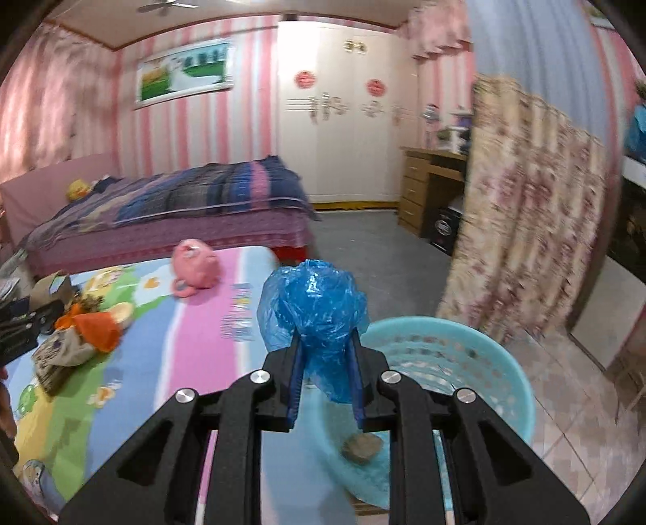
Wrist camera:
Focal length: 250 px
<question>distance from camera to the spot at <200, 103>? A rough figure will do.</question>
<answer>Roughly 224 centimeters.</answer>
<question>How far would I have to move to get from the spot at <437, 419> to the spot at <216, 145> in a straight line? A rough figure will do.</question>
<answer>Roughly 319 centimeters.</answer>
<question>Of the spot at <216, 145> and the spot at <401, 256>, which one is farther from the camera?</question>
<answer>The spot at <216, 145>.</answer>
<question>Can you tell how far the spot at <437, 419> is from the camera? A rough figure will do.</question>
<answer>Roughly 6 centimeters.</answer>
